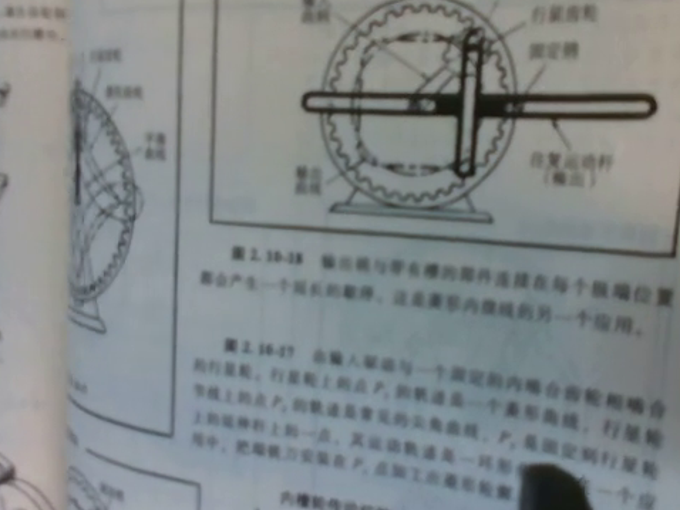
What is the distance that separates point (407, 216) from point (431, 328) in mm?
20

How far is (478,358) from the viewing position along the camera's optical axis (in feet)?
0.485

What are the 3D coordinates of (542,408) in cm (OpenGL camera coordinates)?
(3.4, -2.6, -14.2)

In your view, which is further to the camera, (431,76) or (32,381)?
(32,381)

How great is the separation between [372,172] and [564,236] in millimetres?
36

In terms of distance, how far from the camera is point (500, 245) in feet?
0.464

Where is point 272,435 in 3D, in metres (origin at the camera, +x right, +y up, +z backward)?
(-0.013, -0.035, -0.166)

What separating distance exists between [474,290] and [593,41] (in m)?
0.043

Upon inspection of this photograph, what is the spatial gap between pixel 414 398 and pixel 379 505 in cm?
2.2

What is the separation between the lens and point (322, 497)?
162 millimetres

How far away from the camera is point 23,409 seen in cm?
22.1

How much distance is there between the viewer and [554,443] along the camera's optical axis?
0.464 ft

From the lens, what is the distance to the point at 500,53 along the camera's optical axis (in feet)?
0.458

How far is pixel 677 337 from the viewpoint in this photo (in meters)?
0.129

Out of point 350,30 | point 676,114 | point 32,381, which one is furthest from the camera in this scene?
point 32,381

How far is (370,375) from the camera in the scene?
0.155 meters

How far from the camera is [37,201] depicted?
0.701 feet

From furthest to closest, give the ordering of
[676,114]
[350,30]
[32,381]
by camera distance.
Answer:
[32,381] > [350,30] > [676,114]

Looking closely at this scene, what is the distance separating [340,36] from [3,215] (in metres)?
0.107

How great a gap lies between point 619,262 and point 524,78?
33 millimetres

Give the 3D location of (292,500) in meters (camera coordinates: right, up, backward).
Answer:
(-0.009, -0.047, -0.165)

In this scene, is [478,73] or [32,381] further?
[32,381]
